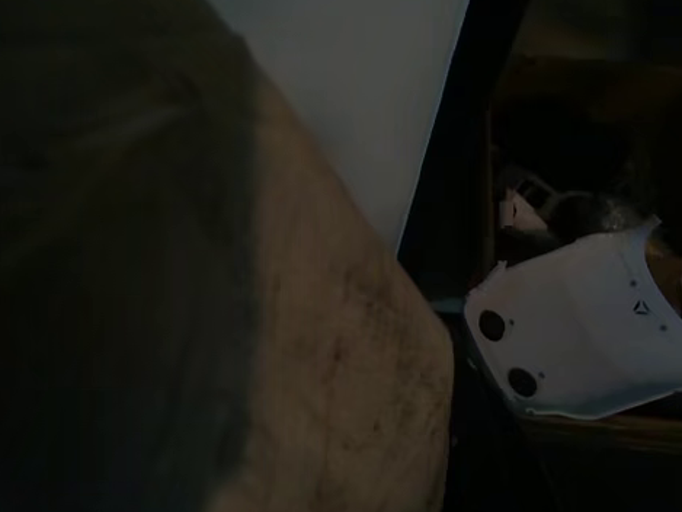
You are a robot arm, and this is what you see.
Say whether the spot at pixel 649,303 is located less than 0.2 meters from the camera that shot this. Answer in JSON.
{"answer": false}

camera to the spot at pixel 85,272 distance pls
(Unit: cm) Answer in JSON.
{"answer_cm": 7}

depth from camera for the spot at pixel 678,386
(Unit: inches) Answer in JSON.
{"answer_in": 18}

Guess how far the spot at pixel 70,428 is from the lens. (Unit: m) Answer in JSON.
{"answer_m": 0.07}

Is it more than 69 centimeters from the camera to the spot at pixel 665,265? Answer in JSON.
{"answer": false}

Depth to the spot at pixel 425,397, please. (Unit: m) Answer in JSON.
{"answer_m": 0.07}

